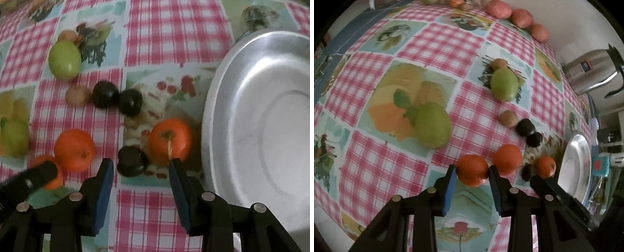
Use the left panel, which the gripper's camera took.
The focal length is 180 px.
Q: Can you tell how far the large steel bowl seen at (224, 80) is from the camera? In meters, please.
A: Estimated at 0.133 meters.
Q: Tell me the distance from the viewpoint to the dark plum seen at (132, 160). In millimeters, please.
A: I'd say 142 millimeters.
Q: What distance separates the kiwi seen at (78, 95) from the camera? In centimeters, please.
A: Around 16.2 centimeters.
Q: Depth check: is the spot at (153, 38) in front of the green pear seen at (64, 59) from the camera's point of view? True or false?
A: False
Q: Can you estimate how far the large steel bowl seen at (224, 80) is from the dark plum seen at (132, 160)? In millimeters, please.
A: The distance is about 99 millimeters.
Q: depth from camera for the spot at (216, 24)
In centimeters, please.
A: Close to 17.7 centimeters.
